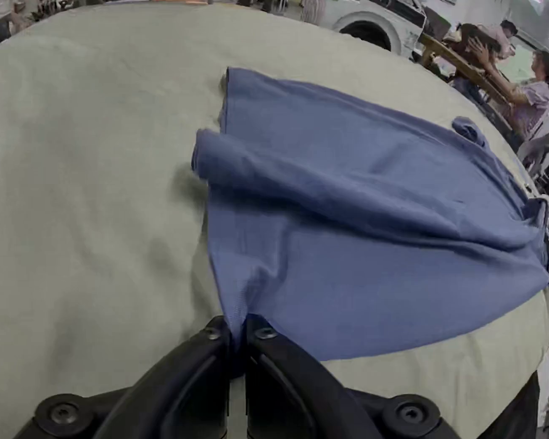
depth of the surface at (212, 24): 39.6 centimetres
depth of the surface at (42, 181): 12.0 centimetres
depth of the surface at (314, 39): 50.2 centimetres
depth of the surface at (164, 6): 49.9 centimetres
depth of the surface at (390, 33): 97.6 centimetres
